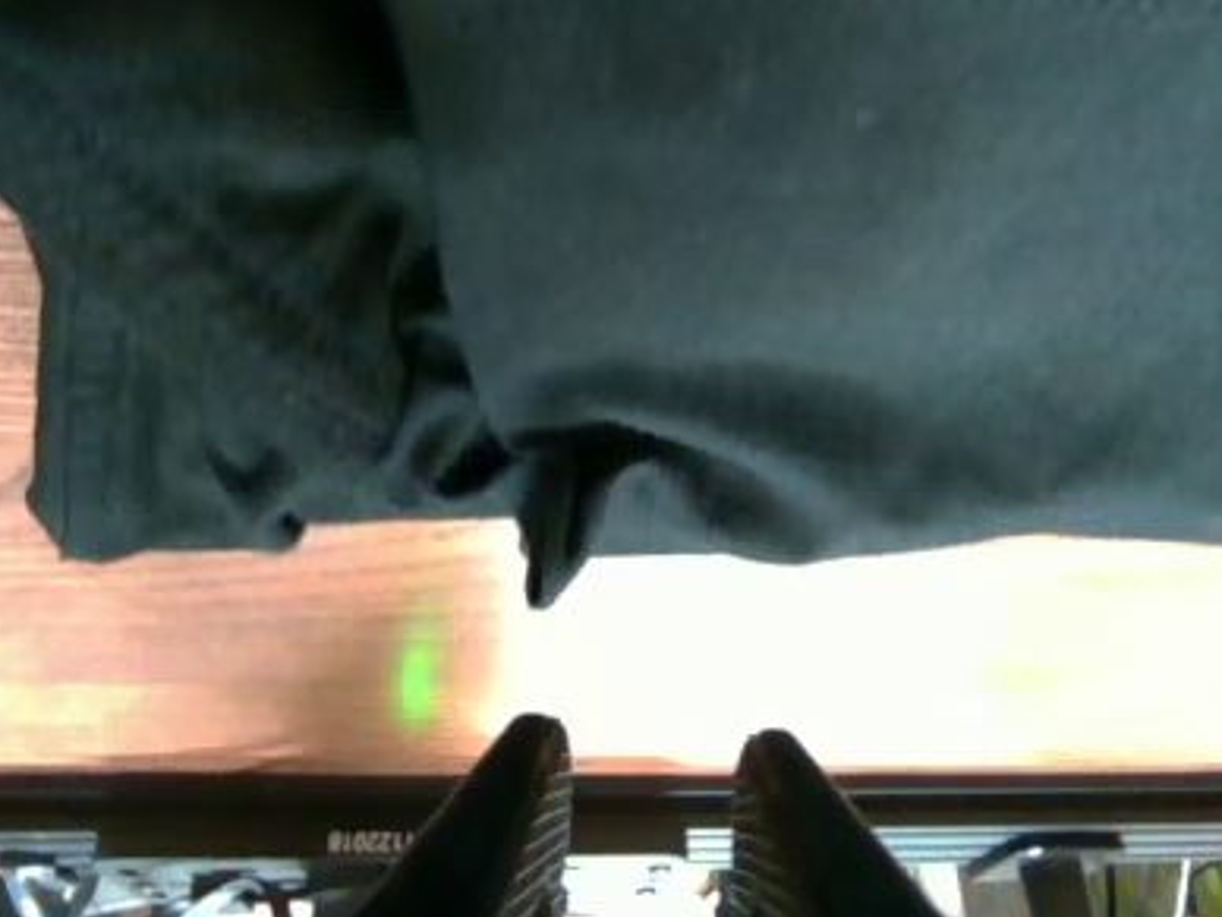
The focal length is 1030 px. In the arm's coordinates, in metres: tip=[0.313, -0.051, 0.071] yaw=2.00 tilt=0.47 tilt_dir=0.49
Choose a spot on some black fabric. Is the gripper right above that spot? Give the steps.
Black fabric: at (470, 70)
Going straight down, the gripper lands at: (639, 326)
Error right in the picture ≈ -0.017 m
Error up in the picture ≈ 0.035 m
Picture right, in the arm's axes = (cos(yaw), sin(yaw)) = (cos(2.00), sin(2.00)) = (-0.416, 0.909)
Picture up, in the arm's axes = (-sin(yaw), cos(yaw)) = (-0.909, -0.416)
Move = error right · picture right + error up · picture up = -0.017 · (-0.416, 0.909) + 0.035 · (-0.909, -0.416) = (-0.025, -0.030) m
New position = tip + move = (0.313, -0.051) + (-0.025, -0.030) = (0.288, -0.081) m
Distance to move = √((-0.025)² + (-0.030)²) = 0.039 m
Lined up (within 0.02 m)? 0.039 ≥ 0.02, so no
